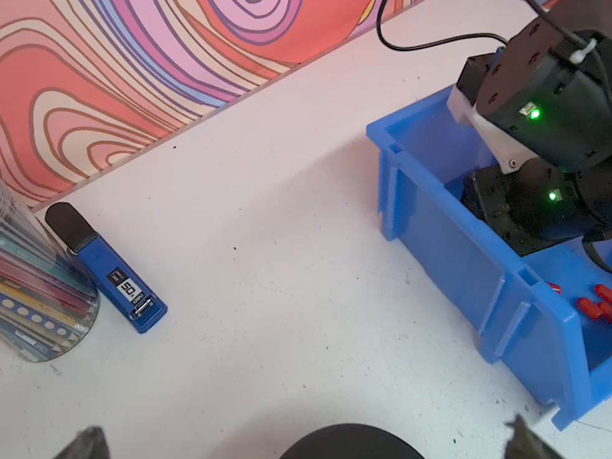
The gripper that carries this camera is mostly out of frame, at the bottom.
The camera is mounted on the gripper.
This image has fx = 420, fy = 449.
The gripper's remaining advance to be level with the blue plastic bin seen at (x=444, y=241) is 8.9 in.
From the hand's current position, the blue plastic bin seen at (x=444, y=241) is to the right.
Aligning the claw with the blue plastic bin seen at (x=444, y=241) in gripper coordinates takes 4.5 in right and 3.2 in down.
